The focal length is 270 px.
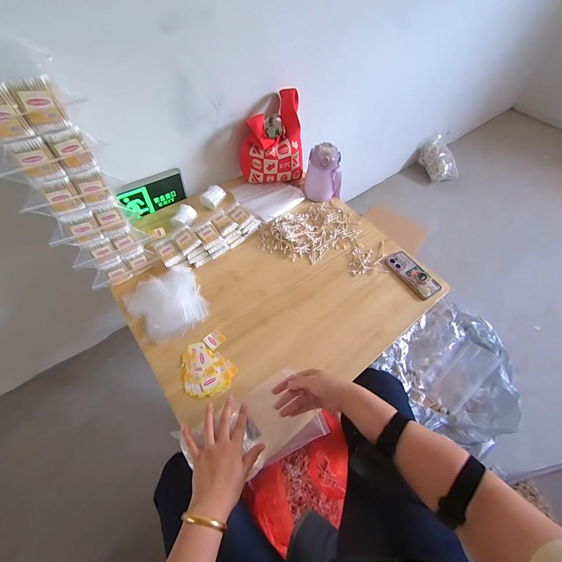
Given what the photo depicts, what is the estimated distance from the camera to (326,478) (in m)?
0.810

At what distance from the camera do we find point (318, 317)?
704 mm

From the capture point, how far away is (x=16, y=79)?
1.299ft

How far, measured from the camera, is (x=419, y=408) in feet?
3.209

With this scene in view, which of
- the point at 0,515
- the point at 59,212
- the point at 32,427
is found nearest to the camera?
the point at 59,212

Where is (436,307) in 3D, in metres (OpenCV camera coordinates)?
(0.686, 0.117, 1.189)

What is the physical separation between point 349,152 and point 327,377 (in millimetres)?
2007

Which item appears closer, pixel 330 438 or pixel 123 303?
pixel 123 303

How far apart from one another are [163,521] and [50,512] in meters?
0.662

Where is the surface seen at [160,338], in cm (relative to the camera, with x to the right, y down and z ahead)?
(-28.6, 13.6, 63.9)

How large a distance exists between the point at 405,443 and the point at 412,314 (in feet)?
1.356

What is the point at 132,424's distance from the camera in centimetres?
114.5

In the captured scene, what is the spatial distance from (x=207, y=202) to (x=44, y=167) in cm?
43.8

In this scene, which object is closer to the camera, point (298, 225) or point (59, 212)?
point (59, 212)

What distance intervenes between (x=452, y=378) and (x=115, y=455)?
1366 millimetres

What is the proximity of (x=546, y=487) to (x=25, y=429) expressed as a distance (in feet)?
5.731

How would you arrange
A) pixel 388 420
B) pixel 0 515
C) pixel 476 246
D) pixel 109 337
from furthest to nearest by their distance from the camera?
pixel 476 246
pixel 109 337
pixel 0 515
pixel 388 420

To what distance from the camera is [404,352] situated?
1.059 m

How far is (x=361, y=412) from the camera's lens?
0.438m

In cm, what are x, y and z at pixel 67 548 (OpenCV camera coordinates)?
(-67.3, 84.3, 84.8)

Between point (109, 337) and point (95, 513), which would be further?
point (109, 337)

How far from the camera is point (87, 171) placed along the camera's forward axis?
52.1 cm

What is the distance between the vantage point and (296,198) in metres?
0.925
